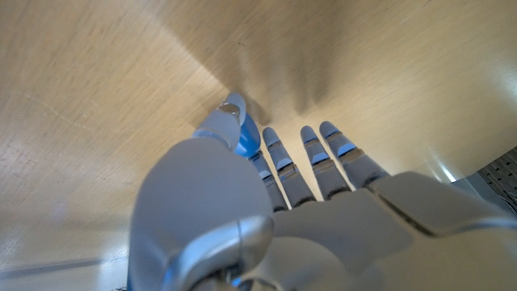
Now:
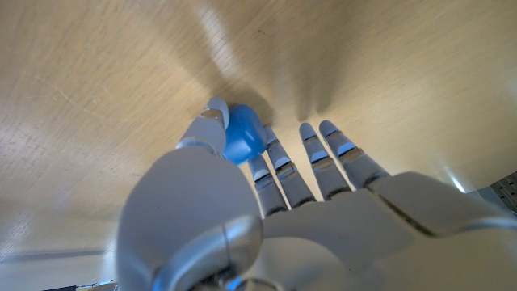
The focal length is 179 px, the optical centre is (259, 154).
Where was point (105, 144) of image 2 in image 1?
[97, 155]
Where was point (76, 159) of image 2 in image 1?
[68, 171]
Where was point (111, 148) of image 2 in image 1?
[102, 158]
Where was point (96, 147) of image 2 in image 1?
[88, 158]
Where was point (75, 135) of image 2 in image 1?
[66, 148]
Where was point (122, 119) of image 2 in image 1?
[112, 130]
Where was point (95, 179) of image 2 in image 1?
[88, 189]
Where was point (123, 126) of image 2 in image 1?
[113, 137]
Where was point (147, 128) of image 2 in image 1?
[137, 138]
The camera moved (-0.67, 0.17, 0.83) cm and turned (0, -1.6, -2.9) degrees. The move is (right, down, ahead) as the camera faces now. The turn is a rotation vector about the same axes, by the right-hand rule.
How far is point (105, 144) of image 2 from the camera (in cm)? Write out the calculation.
In image 1: (97, 155)
Lens distortion: small
Without the rotation = (97, 155) rotated by (0, 1.6, 2.9) degrees = (106, 147)
Parallax in y = 147 - 144 = 3 px, too small to triangulate
Depth by eye: about 16.1 cm
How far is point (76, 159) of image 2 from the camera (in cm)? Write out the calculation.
In image 1: (68, 171)
Lens distortion: small
Without the rotation = (68, 171) rotated by (0, 1.6, 2.9) degrees = (78, 161)
Parallax in x = 78 - 76 = 2 px, too small to triangulate
Depth by eye: about 16.9 cm
